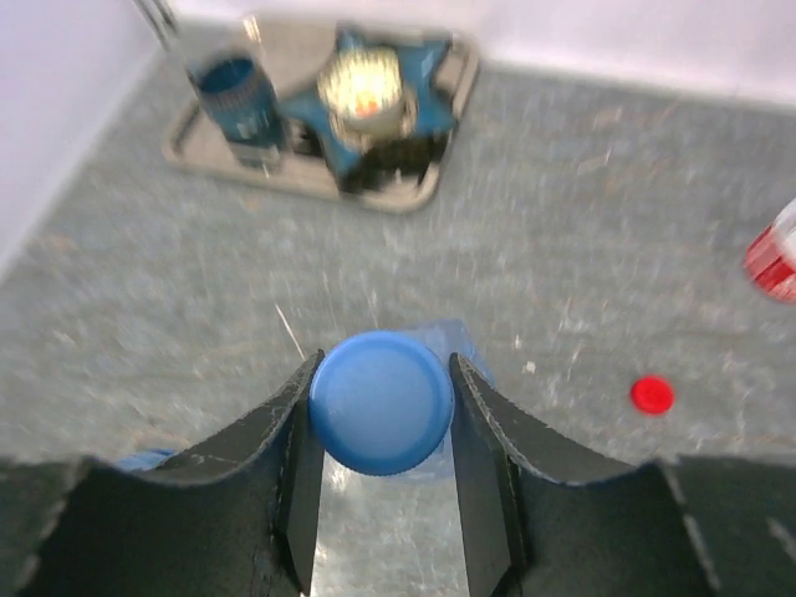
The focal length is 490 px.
The real-world length of the dark blue mug located at (236,93) comes to approximately 120 mm.
Weighing the red cap located at (651,392) against the blue star-shaped dish located at (421,61) for camera distance, the nearer is the red cap.
From where the picture was taken, the dark blue mug located at (236,93) is about 539 mm away.
The dark blue mug located at (236,93) measures 77 mm across.
